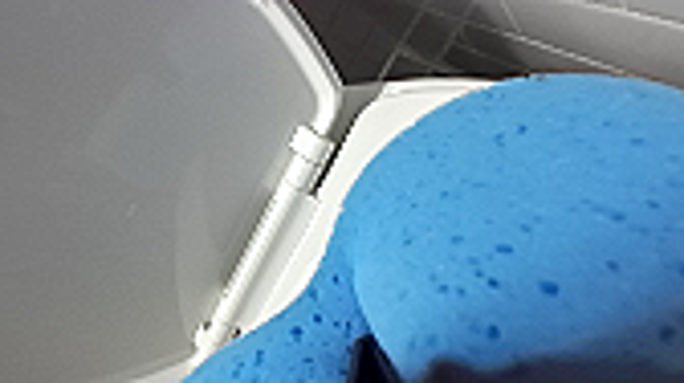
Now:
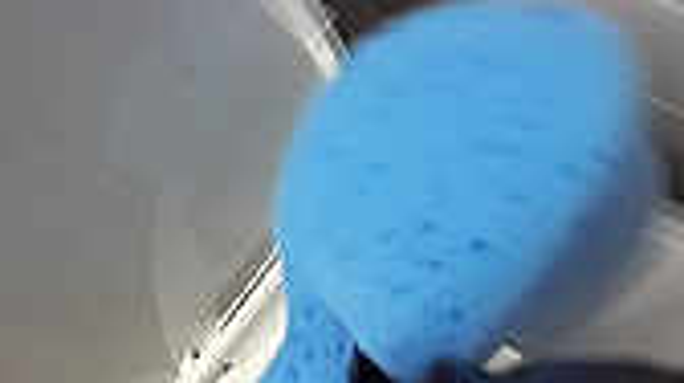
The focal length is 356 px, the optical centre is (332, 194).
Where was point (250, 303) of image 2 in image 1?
[249, 264]
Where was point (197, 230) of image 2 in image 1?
[191, 194]
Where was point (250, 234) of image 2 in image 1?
[242, 197]
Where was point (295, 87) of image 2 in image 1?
[261, 48]
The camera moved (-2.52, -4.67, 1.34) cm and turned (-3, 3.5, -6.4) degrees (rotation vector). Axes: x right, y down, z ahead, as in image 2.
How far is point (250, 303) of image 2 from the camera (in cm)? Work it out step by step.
Match in image 1: (249, 264)
Lens distortion: small
Without the rotation = (249, 264) rotated by (3, -3.5, 6.4) degrees = (220, 235)
Disparity in y = 235 - 303 = -68 px
Pixels from centre = 235 - 194 = 41 px
Depth = (focal length * move down - pixels from centre * move ahead) / disparity = (356 * (-4.67) - 41 * 1.34) / (-68) = (-1662.52 - 54.94) / (-68) = -1717.46 / (-68) = 25.3 cm
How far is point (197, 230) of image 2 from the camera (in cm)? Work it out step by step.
Match in image 1: (191, 194)
Lens distortion: small
Without the rotation = (191, 194) rotated by (3, -3.5, 6.4) degrees = (167, 158)
Disparity in y = 158 - 230 = -72 px
Pixels from centre = 158 - 194 = -36 px
Depth = (focal length * move down - pixels from centre * move ahead) / disparity = (356 * (-4.67) - (-36) * 1.34) / (-72) = (-1662.52 - (-48.24)) / (-72) = -1614.28 / (-72) = 22.4 cm
